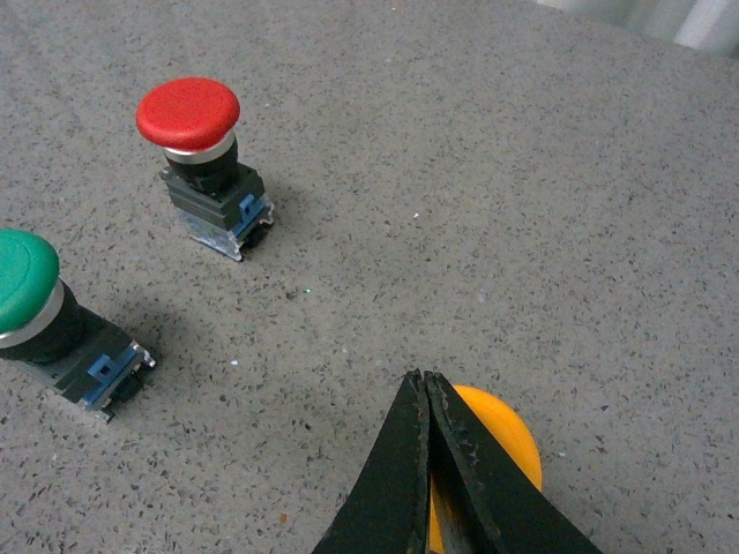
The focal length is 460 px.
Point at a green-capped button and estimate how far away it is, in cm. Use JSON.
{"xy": [29, 260], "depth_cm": 13.2}
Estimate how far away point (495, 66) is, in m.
0.325
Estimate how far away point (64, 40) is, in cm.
32.9
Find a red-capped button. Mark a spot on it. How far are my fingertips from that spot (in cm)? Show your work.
Where the fingertips would meet: at (406, 385), depth ≈ 10.0 cm
Red-capped button: at (186, 114), depth ≈ 16.9 cm
Forward = object depth - fingertip depth = 16.9 - 10.0 = 6.9 cm
Right of the fingertips ≈ -7.6 cm
Down from the fingertips ≈ -8.5 cm
Distance = √(forward² + right² + down²) = √(6.9² + (-7.6)² + (-8.5)²) = 13.3 cm
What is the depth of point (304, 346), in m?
0.205
